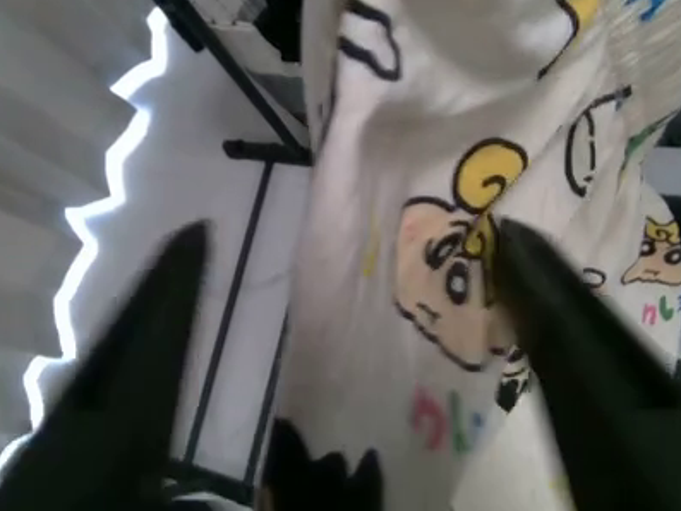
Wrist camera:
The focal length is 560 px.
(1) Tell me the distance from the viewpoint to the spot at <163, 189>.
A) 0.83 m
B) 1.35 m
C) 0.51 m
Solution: B
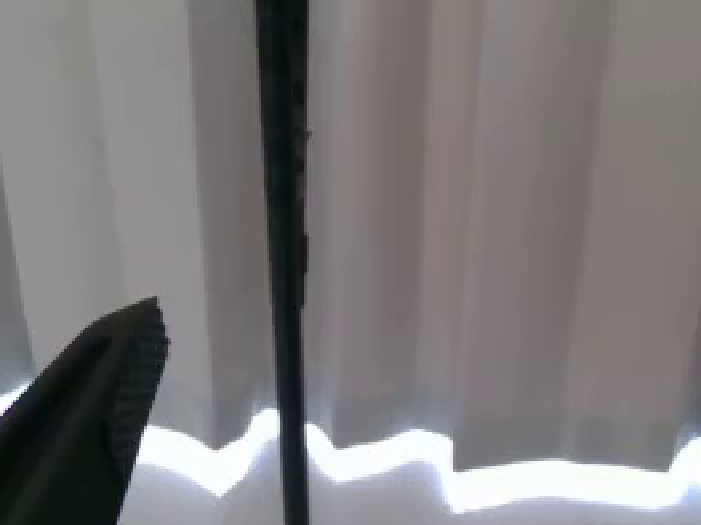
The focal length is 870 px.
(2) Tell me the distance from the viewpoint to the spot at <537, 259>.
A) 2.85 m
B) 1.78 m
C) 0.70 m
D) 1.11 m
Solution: D
